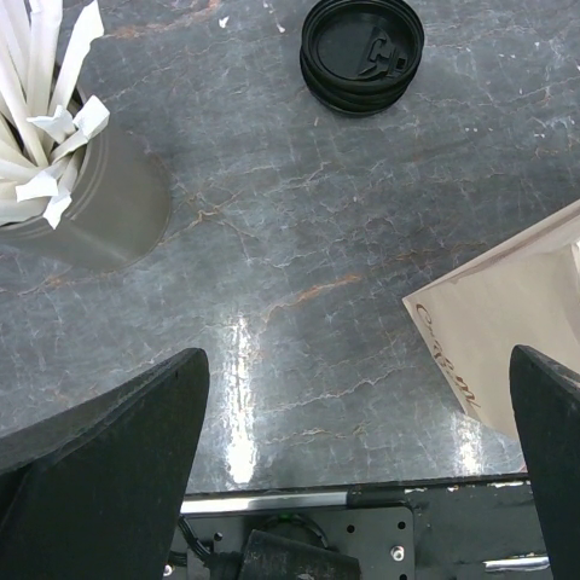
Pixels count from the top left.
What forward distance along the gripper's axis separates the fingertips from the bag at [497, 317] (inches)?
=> 2.6 inches
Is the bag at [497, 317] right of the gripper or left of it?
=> right
